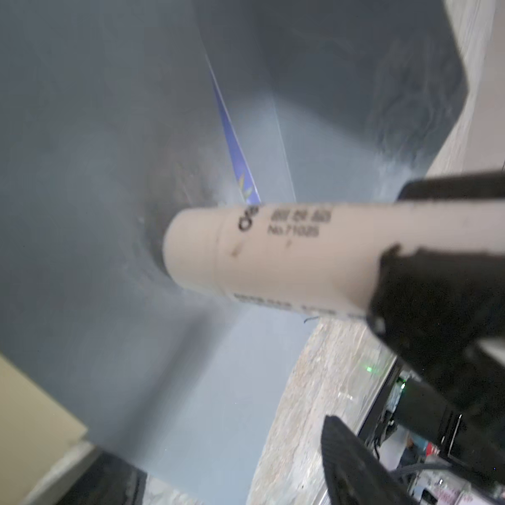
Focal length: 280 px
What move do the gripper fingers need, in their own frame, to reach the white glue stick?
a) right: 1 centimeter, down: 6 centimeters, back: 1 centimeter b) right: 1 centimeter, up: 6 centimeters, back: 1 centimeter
b
